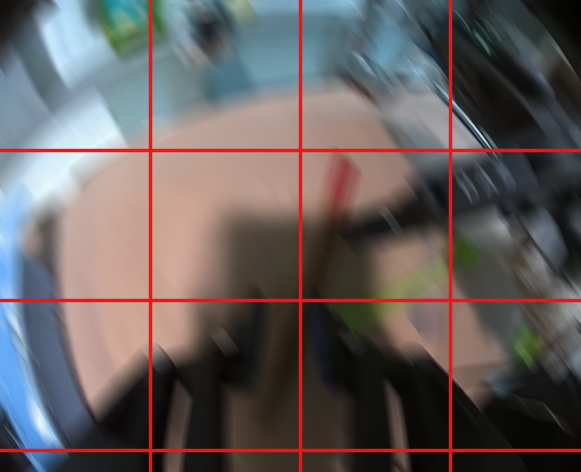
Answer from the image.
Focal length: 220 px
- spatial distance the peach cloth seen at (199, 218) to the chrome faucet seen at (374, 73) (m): 0.251
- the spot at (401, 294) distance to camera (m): 0.163
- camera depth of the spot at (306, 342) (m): 0.152
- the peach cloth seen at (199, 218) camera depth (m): 0.170
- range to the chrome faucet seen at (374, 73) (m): 0.191
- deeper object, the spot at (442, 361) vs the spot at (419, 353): spot at (442, 361)
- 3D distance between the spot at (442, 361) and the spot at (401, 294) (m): 0.092
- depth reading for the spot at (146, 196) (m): 0.171
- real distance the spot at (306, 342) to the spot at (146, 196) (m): 0.184
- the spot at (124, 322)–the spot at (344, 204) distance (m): 0.215
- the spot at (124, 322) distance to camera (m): 0.143
